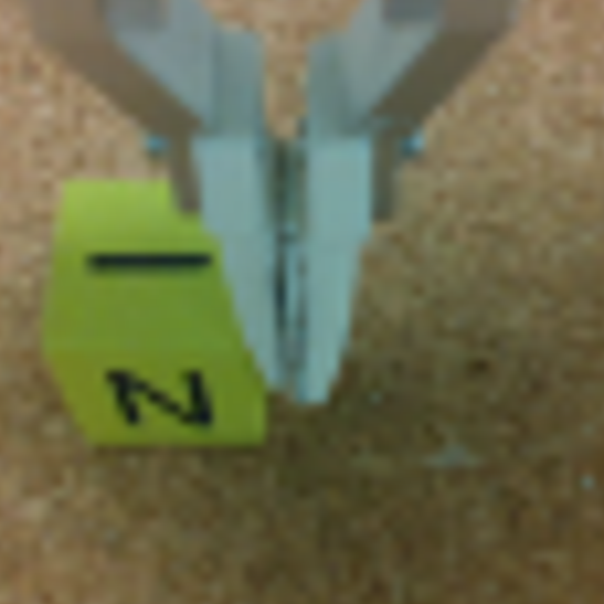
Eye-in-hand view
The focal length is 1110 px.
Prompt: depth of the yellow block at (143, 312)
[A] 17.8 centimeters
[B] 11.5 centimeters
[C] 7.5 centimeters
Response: A

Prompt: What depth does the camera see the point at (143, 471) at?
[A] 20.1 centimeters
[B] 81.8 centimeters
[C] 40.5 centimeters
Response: A

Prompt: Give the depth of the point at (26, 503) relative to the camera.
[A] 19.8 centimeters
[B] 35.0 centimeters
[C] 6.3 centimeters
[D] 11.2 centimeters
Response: A

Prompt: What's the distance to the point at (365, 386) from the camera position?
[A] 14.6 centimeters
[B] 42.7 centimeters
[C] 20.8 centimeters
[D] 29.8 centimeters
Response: C

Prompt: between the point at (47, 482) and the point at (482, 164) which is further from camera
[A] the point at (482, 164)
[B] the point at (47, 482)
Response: A

